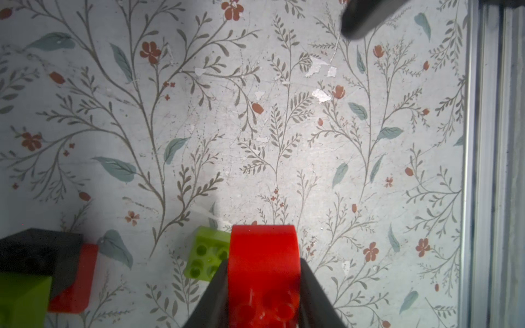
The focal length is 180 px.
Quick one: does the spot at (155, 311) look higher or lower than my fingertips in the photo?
Lower
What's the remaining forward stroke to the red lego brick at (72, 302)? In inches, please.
0.4 inches
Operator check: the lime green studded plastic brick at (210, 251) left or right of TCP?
Left
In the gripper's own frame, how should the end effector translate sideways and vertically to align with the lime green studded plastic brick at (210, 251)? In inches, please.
Left by 1.6 inches, then down by 1.2 inches
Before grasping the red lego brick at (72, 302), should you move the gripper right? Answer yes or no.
No
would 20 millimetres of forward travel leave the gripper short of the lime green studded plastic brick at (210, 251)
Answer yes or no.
Yes
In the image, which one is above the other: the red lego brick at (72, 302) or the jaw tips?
The jaw tips
